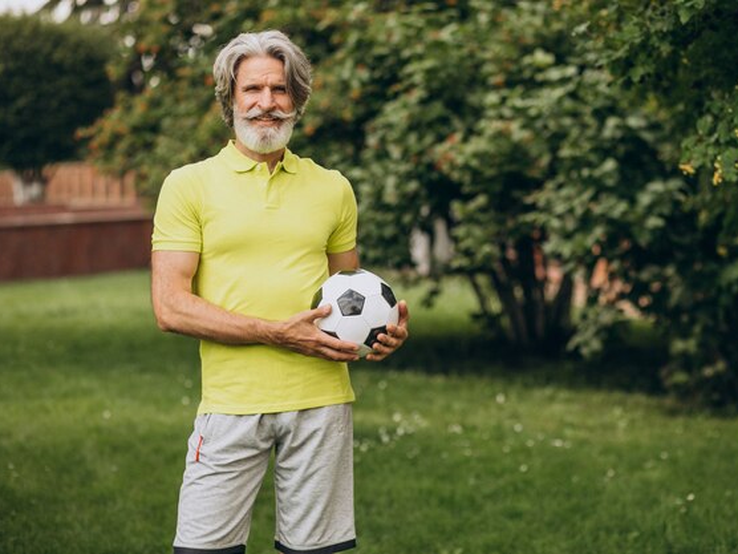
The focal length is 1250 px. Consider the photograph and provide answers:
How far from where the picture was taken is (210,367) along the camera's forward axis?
362cm

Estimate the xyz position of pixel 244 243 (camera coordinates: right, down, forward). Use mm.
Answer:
(-349, -93, 3525)

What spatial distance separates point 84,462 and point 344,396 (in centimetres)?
363

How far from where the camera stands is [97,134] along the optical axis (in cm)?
1254

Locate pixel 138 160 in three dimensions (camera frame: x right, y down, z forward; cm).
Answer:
(-214, -108, 1164)

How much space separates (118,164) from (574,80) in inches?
213

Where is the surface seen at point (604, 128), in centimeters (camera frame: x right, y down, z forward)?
(157, -99, 829)

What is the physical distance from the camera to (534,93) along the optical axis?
28.8 ft

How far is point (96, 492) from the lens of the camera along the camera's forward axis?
6.30m

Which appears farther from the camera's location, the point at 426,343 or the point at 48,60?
the point at 48,60

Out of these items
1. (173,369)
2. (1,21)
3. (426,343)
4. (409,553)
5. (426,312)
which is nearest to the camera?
(409,553)

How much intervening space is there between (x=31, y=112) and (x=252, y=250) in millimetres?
26258

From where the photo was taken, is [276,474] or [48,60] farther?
[48,60]

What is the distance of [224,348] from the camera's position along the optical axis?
3.59m

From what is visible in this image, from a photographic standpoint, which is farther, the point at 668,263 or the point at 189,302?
the point at 668,263

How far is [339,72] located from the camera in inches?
385

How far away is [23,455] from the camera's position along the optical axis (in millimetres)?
7027

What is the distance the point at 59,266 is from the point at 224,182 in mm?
18296

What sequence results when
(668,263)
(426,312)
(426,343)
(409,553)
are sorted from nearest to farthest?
(409,553)
(668,263)
(426,343)
(426,312)

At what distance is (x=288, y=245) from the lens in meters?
3.57

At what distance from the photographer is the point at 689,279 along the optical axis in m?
8.21

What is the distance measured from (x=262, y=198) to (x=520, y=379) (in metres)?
6.66

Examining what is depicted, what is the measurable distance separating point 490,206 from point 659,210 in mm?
1778
